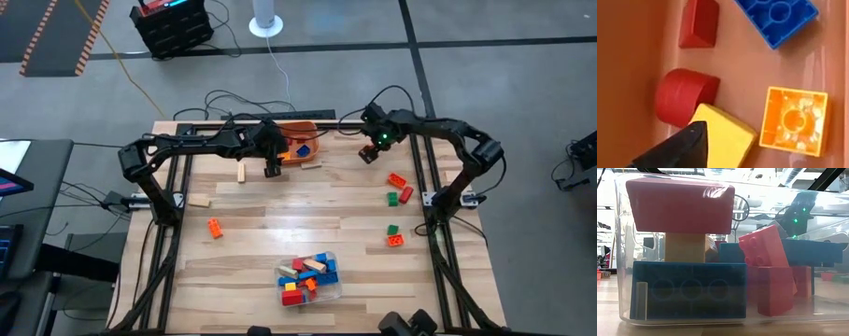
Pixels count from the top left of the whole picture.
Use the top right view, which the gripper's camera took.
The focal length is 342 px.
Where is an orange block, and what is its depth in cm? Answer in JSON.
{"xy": [794, 120], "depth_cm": 17.6}
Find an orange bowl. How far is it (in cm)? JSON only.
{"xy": [611, 12], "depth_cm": 19.8}
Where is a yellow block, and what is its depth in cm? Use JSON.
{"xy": [724, 140], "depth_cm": 18.6}
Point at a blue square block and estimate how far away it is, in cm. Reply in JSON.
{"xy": [772, 2], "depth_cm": 19.5}
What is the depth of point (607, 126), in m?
0.19
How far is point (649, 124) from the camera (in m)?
0.22
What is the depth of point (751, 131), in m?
0.19
